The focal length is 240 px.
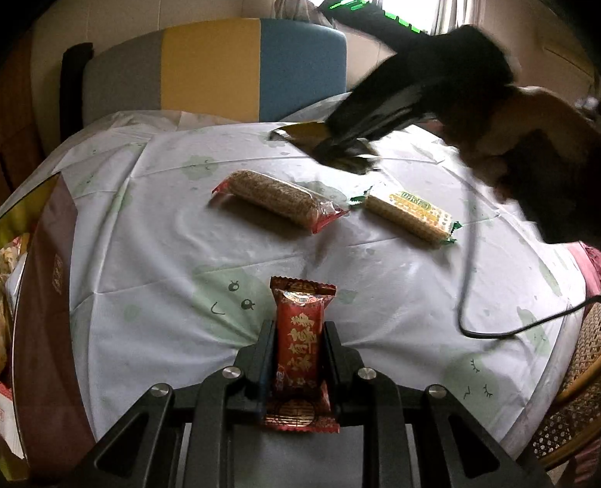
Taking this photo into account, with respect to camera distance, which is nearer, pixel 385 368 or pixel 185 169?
pixel 385 368

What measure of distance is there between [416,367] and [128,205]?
0.880ft

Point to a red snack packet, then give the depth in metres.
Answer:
[297, 343], 0.099 metres

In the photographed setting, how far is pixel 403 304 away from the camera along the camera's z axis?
0.145 metres

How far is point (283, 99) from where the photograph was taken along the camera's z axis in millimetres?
809

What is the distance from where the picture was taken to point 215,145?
0.985 ft

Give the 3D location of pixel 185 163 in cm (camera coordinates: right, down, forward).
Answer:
(-13.8, -10.0, 25.3)

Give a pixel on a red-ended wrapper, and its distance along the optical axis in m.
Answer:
(278, 200), 0.183 m

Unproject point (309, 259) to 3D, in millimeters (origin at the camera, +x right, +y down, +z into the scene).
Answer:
(6, 11, 164)

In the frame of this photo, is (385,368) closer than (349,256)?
Yes

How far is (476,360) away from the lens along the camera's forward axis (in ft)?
0.370

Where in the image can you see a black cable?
(496, 335)

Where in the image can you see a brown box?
(48,304)

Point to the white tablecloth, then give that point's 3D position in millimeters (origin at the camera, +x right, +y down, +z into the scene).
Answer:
(149, 246), at (-112, 0, 151)

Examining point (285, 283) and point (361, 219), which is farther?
point (361, 219)

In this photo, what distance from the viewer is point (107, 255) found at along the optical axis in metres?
0.138

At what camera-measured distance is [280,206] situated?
18.4 centimetres

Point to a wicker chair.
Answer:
(585, 381)

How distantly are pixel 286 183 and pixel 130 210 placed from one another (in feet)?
0.483

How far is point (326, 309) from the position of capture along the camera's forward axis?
0.443ft

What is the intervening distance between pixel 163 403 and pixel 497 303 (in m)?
0.242

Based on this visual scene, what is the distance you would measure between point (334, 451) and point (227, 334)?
0.265 ft

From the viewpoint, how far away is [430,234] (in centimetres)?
19.4
